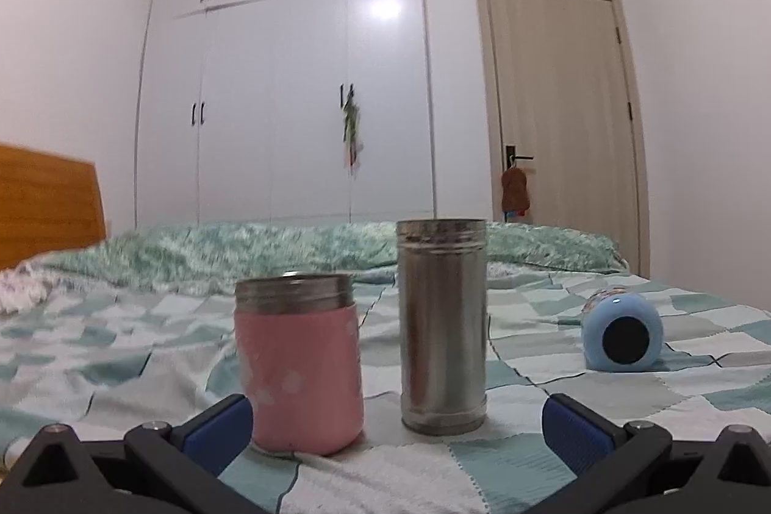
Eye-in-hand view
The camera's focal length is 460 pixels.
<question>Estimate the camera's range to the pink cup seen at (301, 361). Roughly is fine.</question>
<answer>26 cm.</answer>
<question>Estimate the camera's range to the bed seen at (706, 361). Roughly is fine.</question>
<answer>38 cm.</answer>
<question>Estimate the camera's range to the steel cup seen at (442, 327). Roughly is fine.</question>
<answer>30 cm.</answer>
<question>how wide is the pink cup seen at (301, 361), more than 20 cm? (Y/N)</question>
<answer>N.</answer>
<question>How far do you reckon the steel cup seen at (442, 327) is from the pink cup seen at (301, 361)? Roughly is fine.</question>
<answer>9 cm.</answer>
